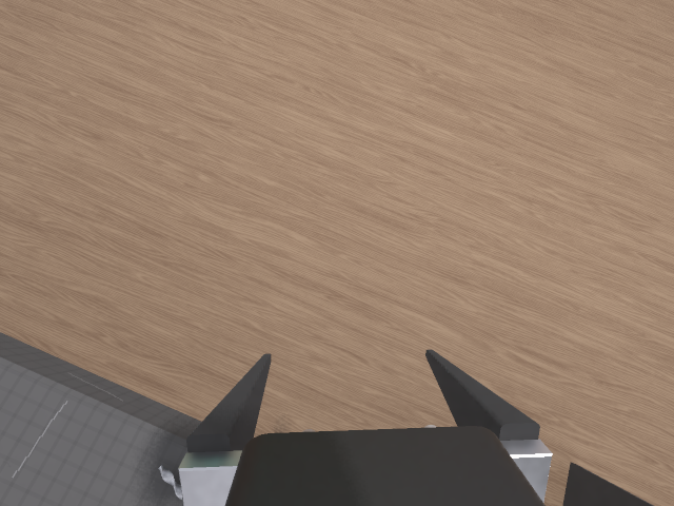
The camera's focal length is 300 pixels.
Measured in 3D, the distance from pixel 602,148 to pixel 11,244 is 73 inches.
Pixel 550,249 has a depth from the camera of 36 inches.
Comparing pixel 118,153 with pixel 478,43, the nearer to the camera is pixel 118,153.
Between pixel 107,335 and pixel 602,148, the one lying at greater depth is pixel 602,148.
